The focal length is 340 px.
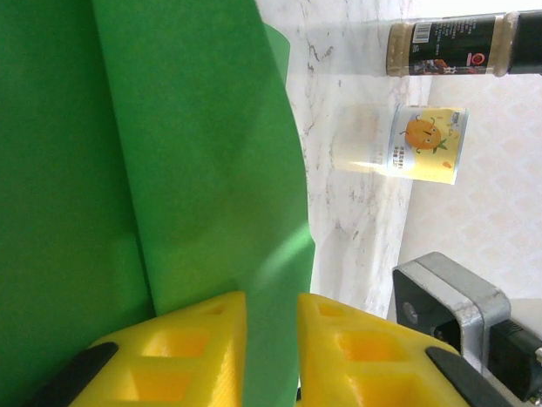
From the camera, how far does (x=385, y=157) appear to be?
1.056ft

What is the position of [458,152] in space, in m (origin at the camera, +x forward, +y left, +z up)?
(0.303, -0.167, 0.045)

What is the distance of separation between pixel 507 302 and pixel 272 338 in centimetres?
8.7

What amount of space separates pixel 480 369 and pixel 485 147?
59.9 cm

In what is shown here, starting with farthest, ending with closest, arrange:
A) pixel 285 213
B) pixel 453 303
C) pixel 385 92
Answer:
pixel 385 92, pixel 453 303, pixel 285 213

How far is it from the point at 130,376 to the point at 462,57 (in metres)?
0.27

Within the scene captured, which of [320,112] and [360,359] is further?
[320,112]

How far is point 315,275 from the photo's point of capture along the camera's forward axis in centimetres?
18.7

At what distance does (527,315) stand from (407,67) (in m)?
0.19

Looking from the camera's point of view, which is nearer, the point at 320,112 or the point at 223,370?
the point at 223,370

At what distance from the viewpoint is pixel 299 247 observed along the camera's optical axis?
0.11 metres

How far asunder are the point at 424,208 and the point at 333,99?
0.56m

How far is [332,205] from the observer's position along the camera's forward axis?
0.630 feet

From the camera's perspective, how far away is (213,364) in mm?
57

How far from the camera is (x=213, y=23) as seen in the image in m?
0.07

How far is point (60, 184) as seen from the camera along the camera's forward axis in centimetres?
5.5

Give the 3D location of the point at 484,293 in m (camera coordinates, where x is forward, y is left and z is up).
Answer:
(0.126, -0.080, -0.033)

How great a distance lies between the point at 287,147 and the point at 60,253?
2.45 inches

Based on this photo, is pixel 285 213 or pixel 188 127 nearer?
pixel 188 127

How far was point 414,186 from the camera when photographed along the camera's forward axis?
2.177 feet

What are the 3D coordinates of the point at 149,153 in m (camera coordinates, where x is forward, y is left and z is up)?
(0.065, 0.023, 0.010)

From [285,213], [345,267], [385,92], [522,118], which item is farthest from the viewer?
[522,118]

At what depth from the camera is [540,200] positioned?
576 mm
